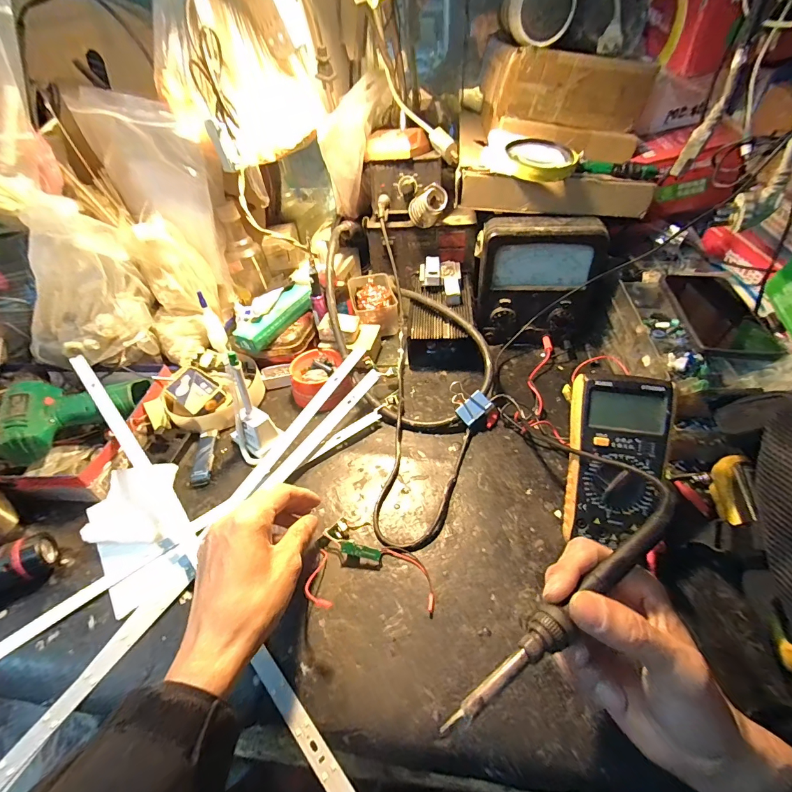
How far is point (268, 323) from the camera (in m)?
0.564
